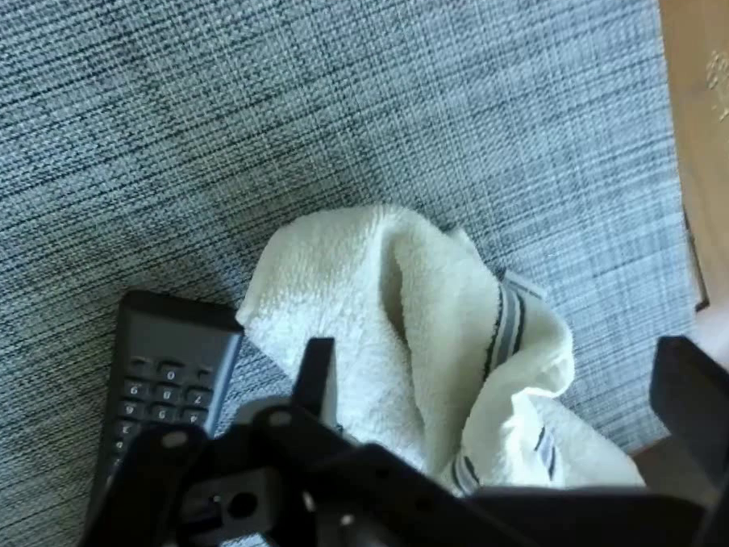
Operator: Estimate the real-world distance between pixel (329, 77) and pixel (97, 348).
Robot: 16 cm
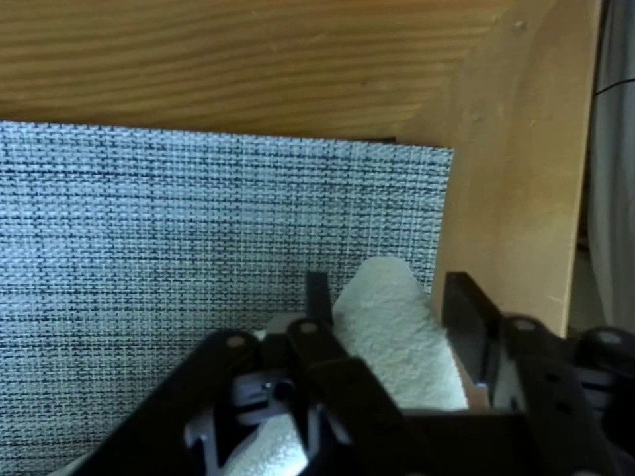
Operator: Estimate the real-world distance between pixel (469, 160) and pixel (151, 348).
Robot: 15 cm
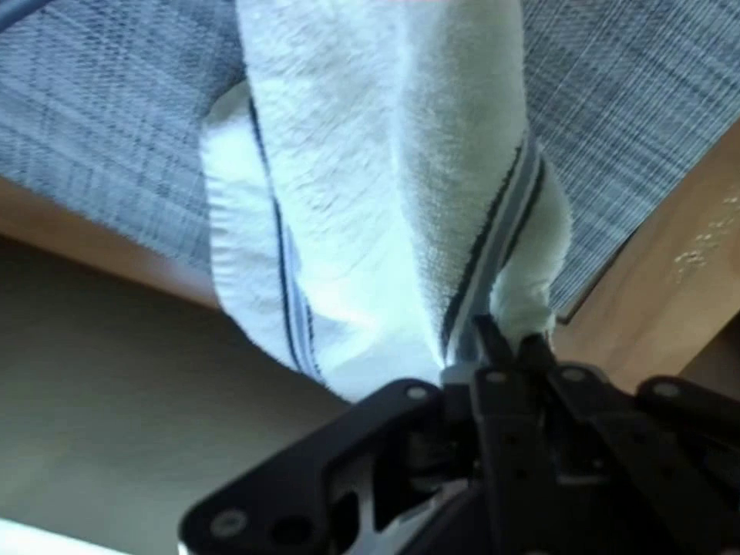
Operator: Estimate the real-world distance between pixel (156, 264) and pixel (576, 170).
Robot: 24 cm
